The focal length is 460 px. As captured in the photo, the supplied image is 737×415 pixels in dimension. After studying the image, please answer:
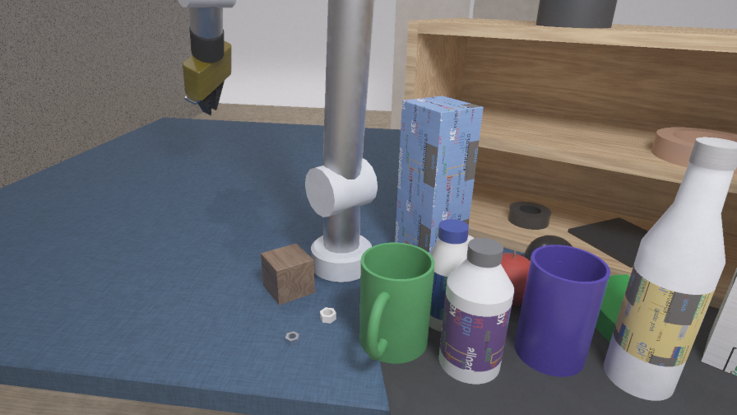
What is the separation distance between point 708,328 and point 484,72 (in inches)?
19.28

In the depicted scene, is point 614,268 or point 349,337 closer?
point 349,337

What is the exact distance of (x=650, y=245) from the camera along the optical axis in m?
0.377

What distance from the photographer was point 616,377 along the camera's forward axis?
0.425 metres

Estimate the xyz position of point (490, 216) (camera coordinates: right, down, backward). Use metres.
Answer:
(0.194, 0.014, -0.722)

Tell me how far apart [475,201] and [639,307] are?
15.70 inches

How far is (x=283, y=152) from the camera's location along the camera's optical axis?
1046 millimetres

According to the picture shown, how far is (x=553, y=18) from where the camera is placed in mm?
545

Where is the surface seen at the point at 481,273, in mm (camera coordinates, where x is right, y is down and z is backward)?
(97, 57, -391)

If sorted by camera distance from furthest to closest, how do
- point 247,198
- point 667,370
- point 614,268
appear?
point 247,198, point 614,268, point 667,370

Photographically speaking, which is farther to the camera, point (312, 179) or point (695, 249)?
point (312, 179)

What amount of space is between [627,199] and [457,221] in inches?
16.14

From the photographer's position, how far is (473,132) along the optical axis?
1.776 feet

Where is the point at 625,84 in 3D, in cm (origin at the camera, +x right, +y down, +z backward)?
(38.0, -18.2, -67.3)

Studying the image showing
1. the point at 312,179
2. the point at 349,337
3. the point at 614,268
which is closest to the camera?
the point at 349,337

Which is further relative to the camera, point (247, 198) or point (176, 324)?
point (247, 198)

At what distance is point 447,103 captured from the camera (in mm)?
548

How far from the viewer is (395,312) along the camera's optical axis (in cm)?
42.1

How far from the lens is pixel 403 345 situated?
1.436ft

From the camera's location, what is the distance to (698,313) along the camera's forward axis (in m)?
0.372

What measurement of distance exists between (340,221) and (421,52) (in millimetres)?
278

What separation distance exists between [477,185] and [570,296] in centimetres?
45.9

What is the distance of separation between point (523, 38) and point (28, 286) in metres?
0.671
